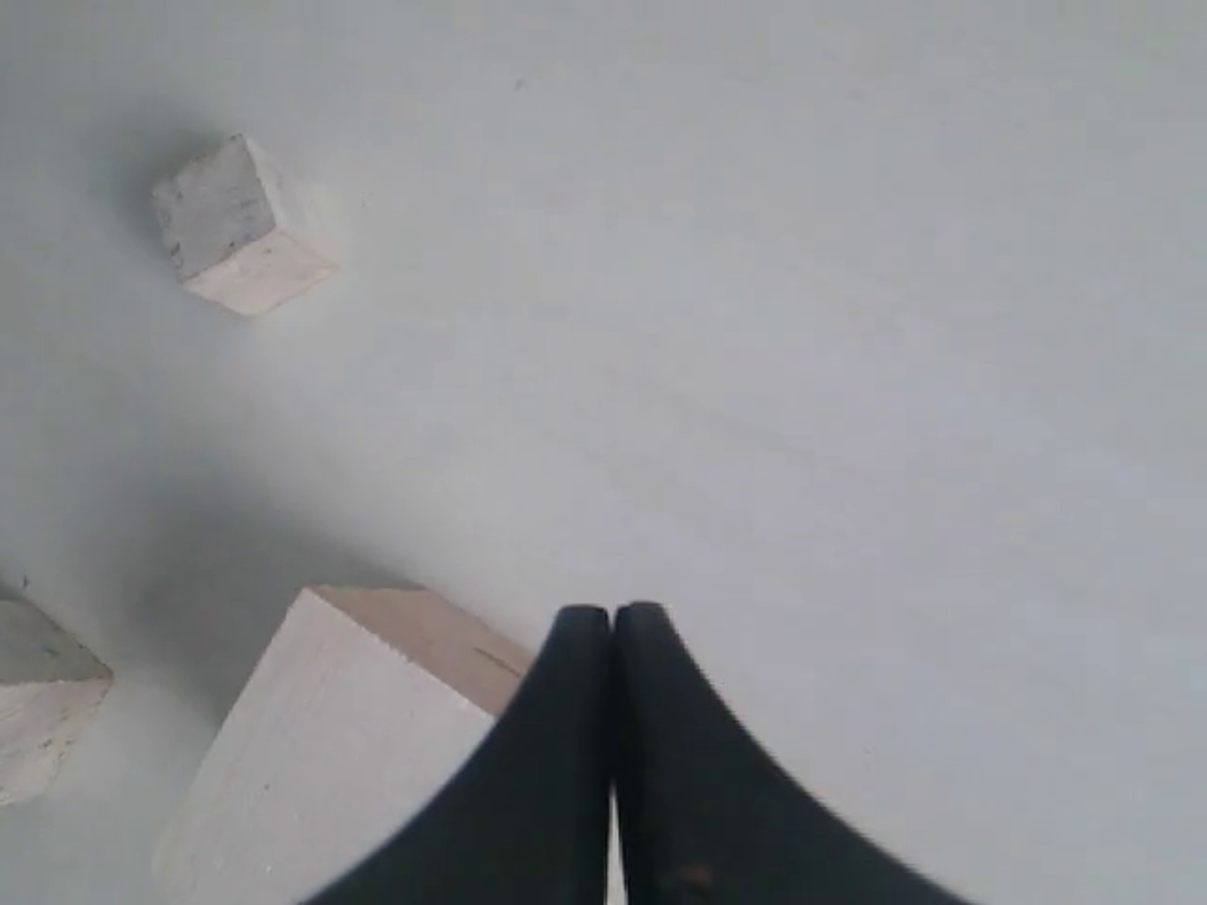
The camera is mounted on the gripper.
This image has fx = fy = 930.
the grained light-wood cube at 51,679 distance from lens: 311mm.
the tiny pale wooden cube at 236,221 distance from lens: 312mm.
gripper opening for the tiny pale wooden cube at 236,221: 55mm.
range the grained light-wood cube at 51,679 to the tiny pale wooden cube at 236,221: 164mm.
